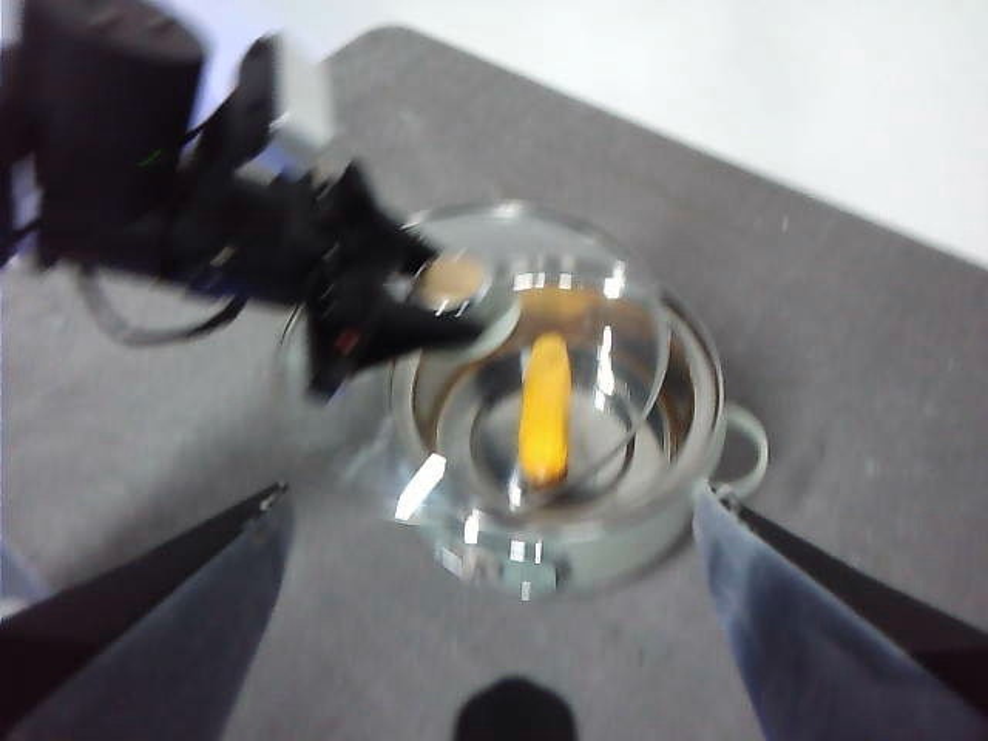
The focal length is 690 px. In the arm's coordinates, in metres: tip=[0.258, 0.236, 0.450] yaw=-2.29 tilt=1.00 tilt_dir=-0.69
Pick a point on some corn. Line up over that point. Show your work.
Corn: at (545, 411)
Going straight down, the gripper lands: below the picture
Error right in the picture ≈ 0.019 m
Error up in the picture ≈ 0.238 m
Picture right, in the arm's axes = (cos(yaw), sin(yaw)) = (cos(-2.29), sin(-2.29)) = (-0.659, -0.752)
Picture up, in the arm's axes = (-sin(yaw), cos(yaw)) = (0.752, -0.659)
Move = error right · picture right + error up · picture up = 0.019 · (-0.659, -0.752) + 0.238 · (0.752, -0.659) = (0.166, -0.171) m
Goal = tip + move = (0.258, 0.236) + (0.166, -0.171) = (0.424, 0.065) m
Length of the move = √(0.166² + (-0.171)²) = 0.238 m
Lined up before the move (within 0.02 m)? 0.238 ≥ 0.02, so no
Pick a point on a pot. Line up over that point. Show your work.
Pot: at (619, 533)
Going straight down, the gripper lands: below the picture
Error right in the picture ≈ 0.060 m
Error up in the picture ≈ 0.123 m
Picture right, in the arm's axes = (cos(yaw), sin(yaw)) = (cos(-2.29), sin(-2.29)) = (-0.659, -0.752)
Picture up, in the arm's axes = (-sin(yaw), cos(yaw)) = (0.752, -0.659)
Move = error right · picture right + error up · picture up = 0.060 · (-0.659, -0.752) + 0.123 · (0.752, -0.659) = (0.053, -0.126) m
Goal = tip + move = (0.258, 0.236) + (0.053, -0.126) = (0.311, 0.110) m
Length of the move = √(0.053² + (-0.126)²) = 0.137 m
Lined up before the move (within 0.02 m)? 0.137 ≥ 0.02, so no
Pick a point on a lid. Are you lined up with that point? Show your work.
Lid: at (619, 355)
Going straight down, the gripper lands: below the picture
Error right in the picture ≈ 0.079 m
Error up in the picture ≈ 0.289 m
Picture right, in the arm's axes = (cos(yaw), sin(yaw)) = (cos(-2.29), sin(-2.29)) = (-0.659, -0.752)
Picture up, in the arm's axes = (-sin(yaw), cos(yaw)) = (0.752, -0.659)
Move = error right · picture right + error up · picture up = 0.079 · (-0.659, -0.752) + 0.289 · (0.752, -0.659) = (0.165, -0.250) m
Goal = tip + move = (0.258, 0.236) + (0.165, -0.250) = (0.423, -0.014) m
Length of the move = √(0.165² + (-0.250)²) = 0.300 m
Lined up (within 0.02 m)? 0.300 ≥ 0.02, so no
